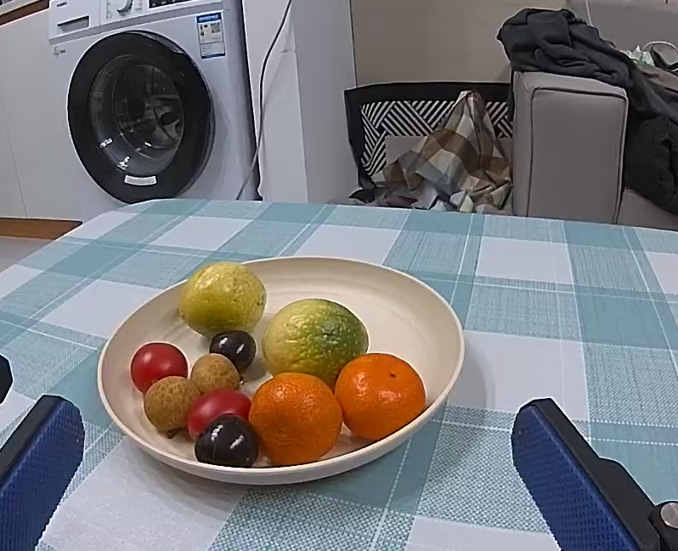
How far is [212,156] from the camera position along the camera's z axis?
1261mm

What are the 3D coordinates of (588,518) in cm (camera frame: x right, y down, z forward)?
(4.4, 4.2, 7.6)

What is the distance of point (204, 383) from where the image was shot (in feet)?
0.815

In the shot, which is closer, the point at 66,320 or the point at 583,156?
the point at 66,320

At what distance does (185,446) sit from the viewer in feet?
0.760

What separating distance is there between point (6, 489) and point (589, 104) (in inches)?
36.69

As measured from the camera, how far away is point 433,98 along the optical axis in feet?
5.076

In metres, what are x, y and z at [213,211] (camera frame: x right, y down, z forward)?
(-0.135, -0.069, 0.552)

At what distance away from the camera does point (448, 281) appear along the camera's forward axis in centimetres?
37.8

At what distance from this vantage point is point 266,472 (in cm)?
18.9

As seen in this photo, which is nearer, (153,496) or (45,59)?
(153,496)

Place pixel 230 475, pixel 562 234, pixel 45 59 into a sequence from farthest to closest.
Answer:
pixel 45 59
pixel 562 234
pixel 230 475

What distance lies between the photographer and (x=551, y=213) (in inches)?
35.98

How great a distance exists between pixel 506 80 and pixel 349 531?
1562 millimetres

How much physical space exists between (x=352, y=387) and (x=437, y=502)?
63 millimetres

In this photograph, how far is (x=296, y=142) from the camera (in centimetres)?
124.3

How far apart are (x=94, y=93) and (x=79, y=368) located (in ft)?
3.996

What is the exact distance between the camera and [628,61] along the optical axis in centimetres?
80.2

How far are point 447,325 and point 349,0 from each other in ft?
4.993

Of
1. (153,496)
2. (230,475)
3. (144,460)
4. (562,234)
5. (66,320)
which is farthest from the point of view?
(562,234)

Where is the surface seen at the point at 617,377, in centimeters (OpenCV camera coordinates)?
(15.9, 5.8, 26.3)

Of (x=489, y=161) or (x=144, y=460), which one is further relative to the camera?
(x=489, y=161)

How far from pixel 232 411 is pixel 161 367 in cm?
5.8
